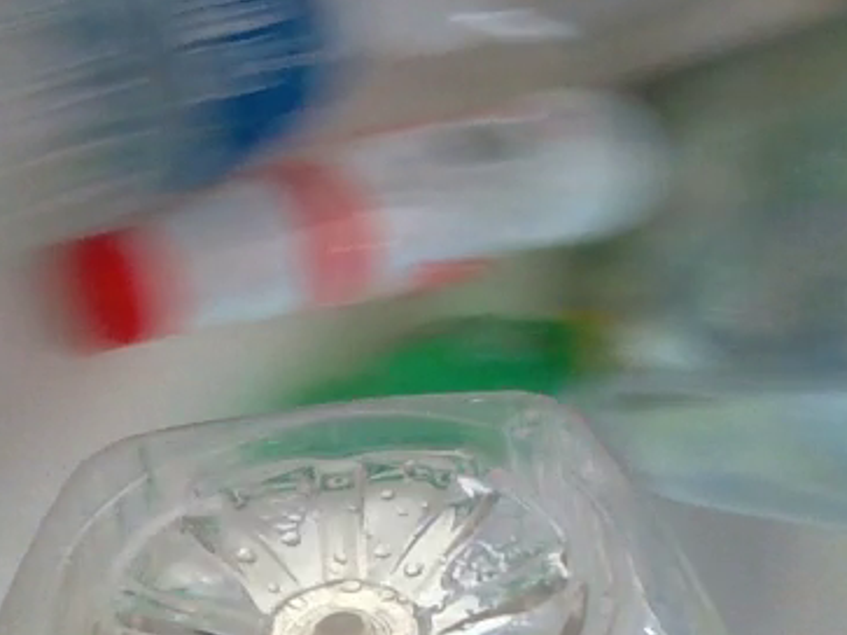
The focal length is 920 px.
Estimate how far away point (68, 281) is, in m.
0.239
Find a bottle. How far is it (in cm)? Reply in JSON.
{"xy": [402, 211], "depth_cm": 27.2}
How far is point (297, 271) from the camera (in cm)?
25.7
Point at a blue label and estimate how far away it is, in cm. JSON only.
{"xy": [229, 17], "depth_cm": 21.5}
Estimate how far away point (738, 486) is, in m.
0.386
